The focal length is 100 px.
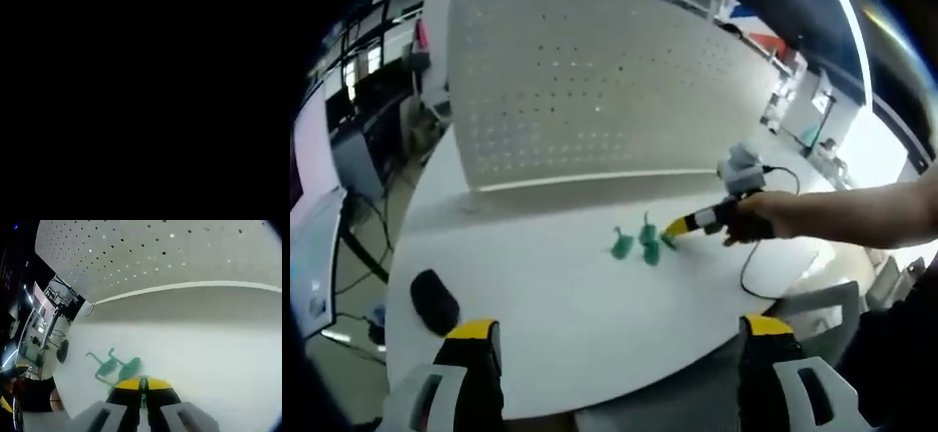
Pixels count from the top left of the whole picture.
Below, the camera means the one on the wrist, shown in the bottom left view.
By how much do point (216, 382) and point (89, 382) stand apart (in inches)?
8.73

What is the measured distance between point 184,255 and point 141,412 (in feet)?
0.732

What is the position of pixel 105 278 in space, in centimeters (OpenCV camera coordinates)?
(-8.7, -11.7, 22.6)

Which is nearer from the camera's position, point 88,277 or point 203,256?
point 203,256

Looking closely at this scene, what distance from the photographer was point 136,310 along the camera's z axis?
0.700ft

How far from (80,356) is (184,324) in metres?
0.267

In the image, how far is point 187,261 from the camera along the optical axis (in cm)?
12.7

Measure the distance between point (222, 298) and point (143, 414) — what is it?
200mm

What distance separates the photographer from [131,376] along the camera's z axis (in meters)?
0.138

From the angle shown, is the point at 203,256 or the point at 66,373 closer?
the point at 203,256

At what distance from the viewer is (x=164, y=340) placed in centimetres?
14.4

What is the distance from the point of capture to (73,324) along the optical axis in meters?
0.443

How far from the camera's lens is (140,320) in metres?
0.190

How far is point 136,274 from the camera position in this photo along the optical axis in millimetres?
190

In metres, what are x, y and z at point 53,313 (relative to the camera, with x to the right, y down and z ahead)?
(-0.503, -0.075, 0.444)

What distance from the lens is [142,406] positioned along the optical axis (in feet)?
0.328

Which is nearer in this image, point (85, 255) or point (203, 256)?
point (203, 256)
